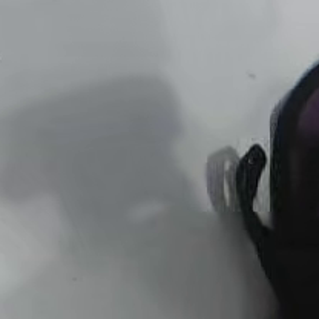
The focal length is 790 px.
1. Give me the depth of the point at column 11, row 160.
Roughly 29.0 centimetres
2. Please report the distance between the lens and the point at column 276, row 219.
Roughly 32.6 centimetres
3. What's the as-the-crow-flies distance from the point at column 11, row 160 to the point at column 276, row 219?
Roughly 11.1 centimetres
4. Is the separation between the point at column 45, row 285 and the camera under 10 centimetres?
No
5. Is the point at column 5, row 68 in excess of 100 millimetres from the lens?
Yes
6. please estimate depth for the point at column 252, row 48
Roughly 34.8 centimetres
